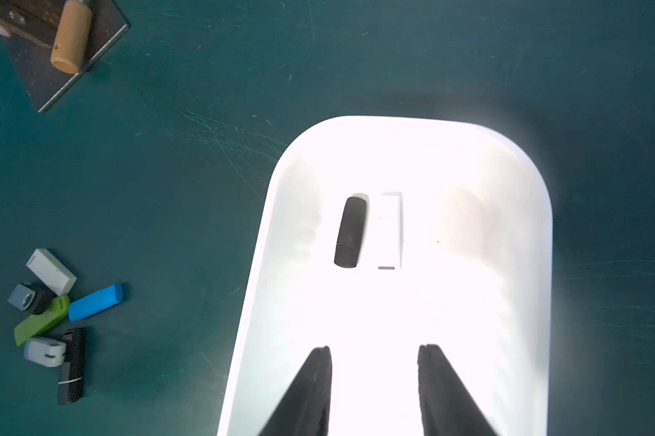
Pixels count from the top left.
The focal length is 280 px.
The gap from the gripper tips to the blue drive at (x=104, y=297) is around 0.291 m.
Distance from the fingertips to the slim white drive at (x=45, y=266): 0.363 m.
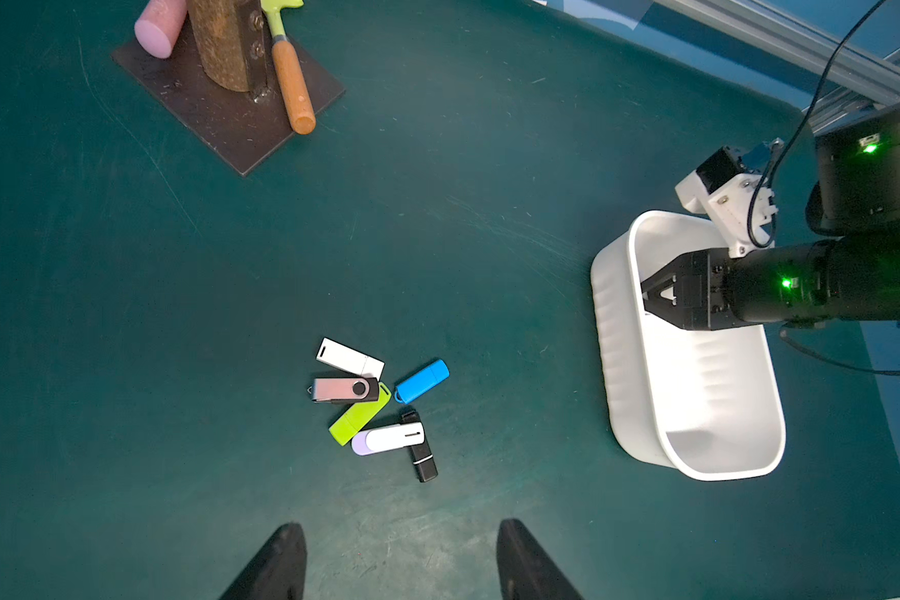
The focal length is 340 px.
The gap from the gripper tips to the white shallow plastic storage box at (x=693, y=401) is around 0.440 m.
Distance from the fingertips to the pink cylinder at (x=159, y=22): 0.378 m.
